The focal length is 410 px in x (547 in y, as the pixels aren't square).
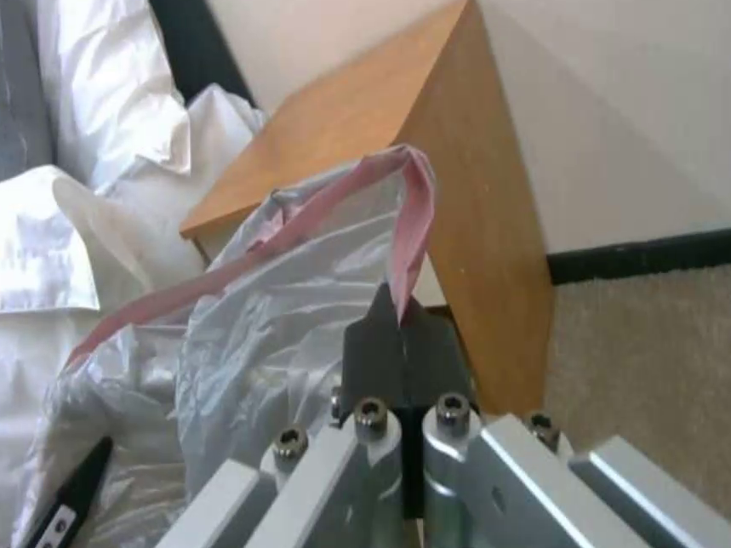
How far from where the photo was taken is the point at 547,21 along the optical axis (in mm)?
576

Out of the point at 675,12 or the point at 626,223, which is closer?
the point at 675,12

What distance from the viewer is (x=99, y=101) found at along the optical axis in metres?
0.684

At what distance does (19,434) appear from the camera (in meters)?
0.467

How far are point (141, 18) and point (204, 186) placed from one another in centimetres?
24.1

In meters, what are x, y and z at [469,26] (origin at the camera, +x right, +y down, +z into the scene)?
(0.140, -0.251, 0.559)

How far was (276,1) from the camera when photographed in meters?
0.728

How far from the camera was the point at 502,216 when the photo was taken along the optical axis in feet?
1.957

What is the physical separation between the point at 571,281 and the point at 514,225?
21.8 cm

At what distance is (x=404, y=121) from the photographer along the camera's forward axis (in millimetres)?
404

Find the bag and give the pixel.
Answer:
(294,309)

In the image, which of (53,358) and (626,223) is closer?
(53,358)

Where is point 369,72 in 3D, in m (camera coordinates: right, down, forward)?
(0.006, -0.217, 0.593)

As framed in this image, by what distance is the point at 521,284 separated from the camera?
25.26 inches

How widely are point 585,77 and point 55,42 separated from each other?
0.835 metres

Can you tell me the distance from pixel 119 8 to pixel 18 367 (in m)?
0.469

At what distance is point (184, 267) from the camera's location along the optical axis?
0.662 meters

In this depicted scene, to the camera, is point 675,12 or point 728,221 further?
point 728,221
